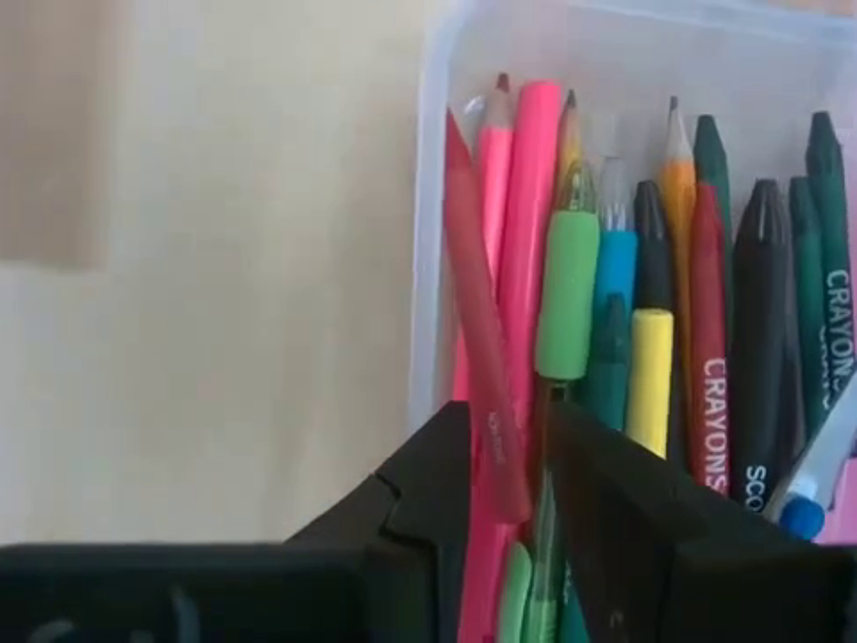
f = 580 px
(1) If only the right half of the picture were blacked out, would the blue-handled scissors be mostly blacked out too?
Solution: Yes
(2) If the blue-handled scissors gets towed away from the middle of the image, which side goes first, left or right?
Solution: Right
